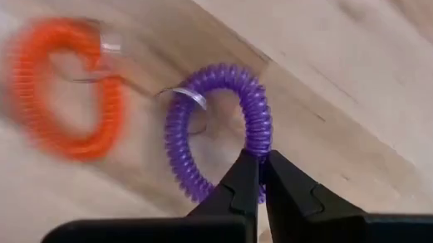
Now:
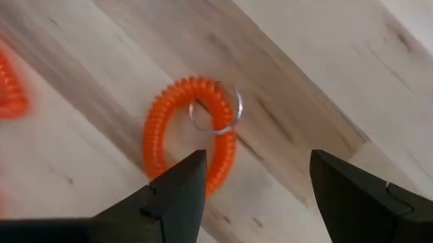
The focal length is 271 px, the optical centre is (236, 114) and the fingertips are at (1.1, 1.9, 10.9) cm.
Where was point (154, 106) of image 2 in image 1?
[15, 63]
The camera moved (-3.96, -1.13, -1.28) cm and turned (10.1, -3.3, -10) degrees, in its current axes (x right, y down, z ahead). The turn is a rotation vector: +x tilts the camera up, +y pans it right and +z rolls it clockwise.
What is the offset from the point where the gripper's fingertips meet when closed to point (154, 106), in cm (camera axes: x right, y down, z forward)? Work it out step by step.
Same point in image 1: (15, 63)
Lens distortion: small
Corrected for the turn = (15, 63) rotated by (-10.1, 3.3, 10) degrees = (53, 79)
Parallax in x = 53 - 154 = -101 px
Pixels from centre = 53 - 236 = -183 px
Depth = (focal length * move right - pixels from centre * move ahead) / parallax = (271 * (-3.96) - (-183) * (-1.28)) / (-101) = (-1073.16 - 234.24) / (-101) = -1307.4 / (-101) = 12.9 cm
Right of the camera = (x - centre x) * depth / focal length = (154 - 236) * 12.9 / 271 = -3.9 cm
Down from the camera = (y - centre y) * depth / focal length = (106 - 114) * 12.9 / 271 = -0.4 cm
Offset = (right, down, depth) - fingertips = (-3.9, -0.4, 12.9) - (1.1, 1.9, 10.9) = (-5.0, -2.3, 2.0) cm
If I closed now, would that point be between the fingertips? no
